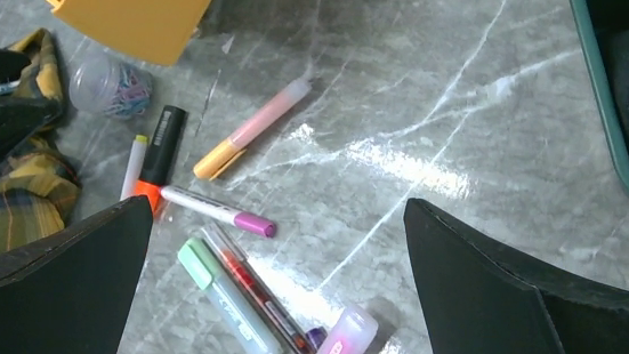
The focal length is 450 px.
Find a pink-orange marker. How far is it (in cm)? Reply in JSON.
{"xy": [253, 127], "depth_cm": 34.7}
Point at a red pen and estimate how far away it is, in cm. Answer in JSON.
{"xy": [259, 298], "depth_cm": 32.5}
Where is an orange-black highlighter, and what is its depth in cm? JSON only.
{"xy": [159, 150], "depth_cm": 40.3}
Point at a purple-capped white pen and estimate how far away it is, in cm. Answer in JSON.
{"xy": [219, 210], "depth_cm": 35.8}
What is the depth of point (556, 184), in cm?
24.9
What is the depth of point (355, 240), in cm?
30.4
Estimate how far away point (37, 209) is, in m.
0.444
